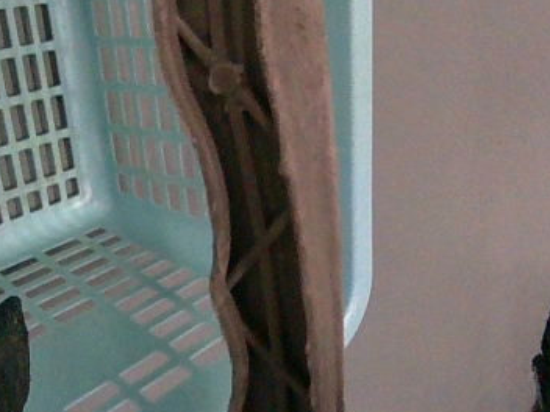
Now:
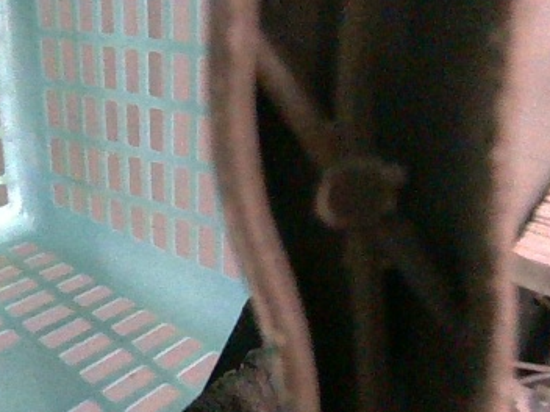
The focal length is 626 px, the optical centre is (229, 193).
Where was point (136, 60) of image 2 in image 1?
hidden
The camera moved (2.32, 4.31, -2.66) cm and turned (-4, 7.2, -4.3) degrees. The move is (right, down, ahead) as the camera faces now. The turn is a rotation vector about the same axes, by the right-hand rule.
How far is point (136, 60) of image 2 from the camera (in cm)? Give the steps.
In image 1: hidden, so can't triangulate
Depth ~ 28.0 cm
